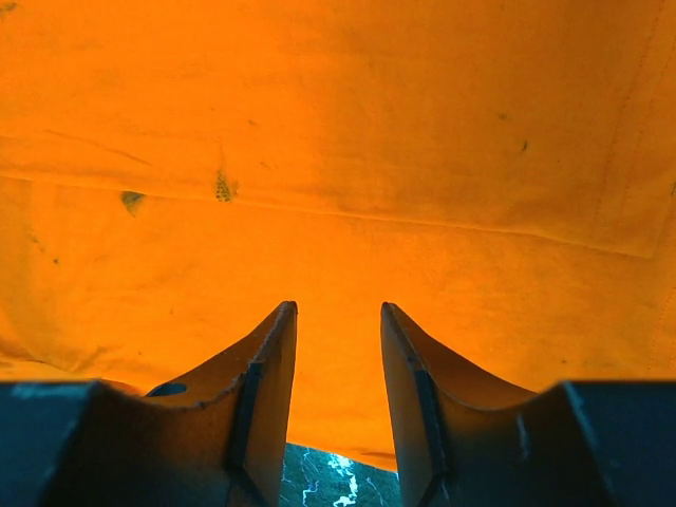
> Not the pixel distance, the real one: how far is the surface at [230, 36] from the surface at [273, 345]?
About 0.136m.
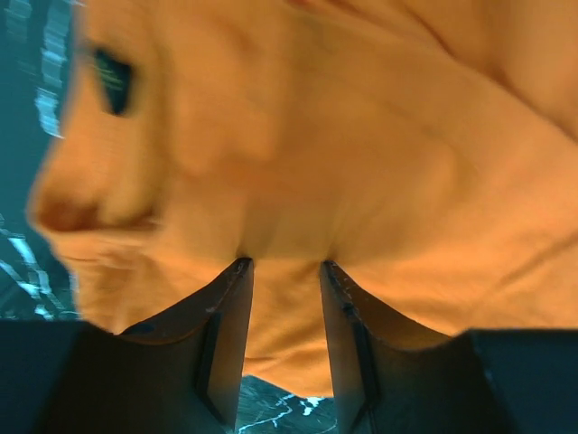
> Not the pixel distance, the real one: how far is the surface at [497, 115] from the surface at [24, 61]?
About 0.160m.
